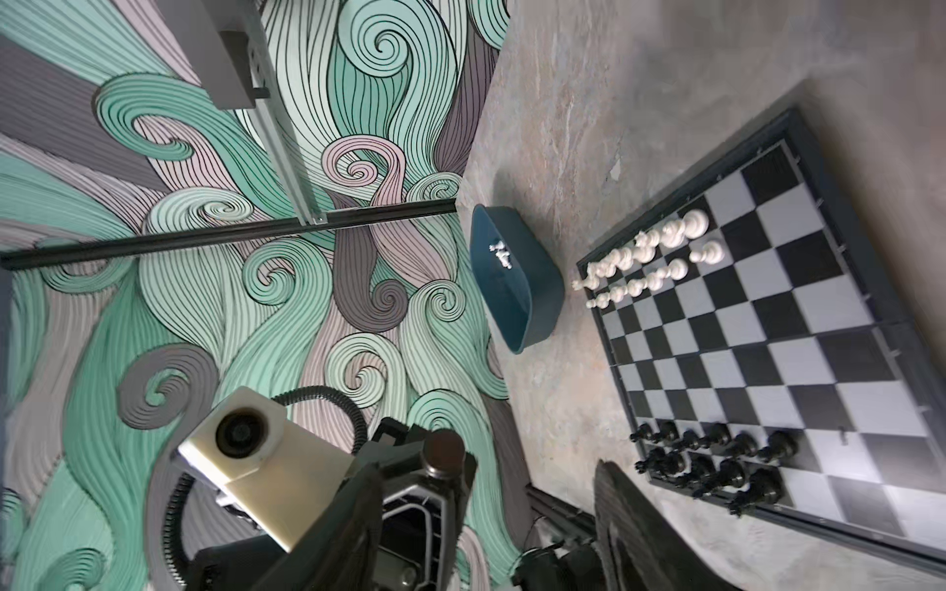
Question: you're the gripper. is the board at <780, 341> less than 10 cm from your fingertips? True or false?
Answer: False

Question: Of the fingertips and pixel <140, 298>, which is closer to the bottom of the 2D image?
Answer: The fingertips

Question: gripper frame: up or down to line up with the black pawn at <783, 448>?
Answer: Down

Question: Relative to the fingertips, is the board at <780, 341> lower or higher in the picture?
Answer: Higher

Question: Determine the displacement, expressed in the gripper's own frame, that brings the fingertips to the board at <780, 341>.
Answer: Right 20.1 cm, down 4.2 cm, forward 12.3 cm

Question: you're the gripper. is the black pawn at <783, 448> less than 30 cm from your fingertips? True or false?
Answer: True

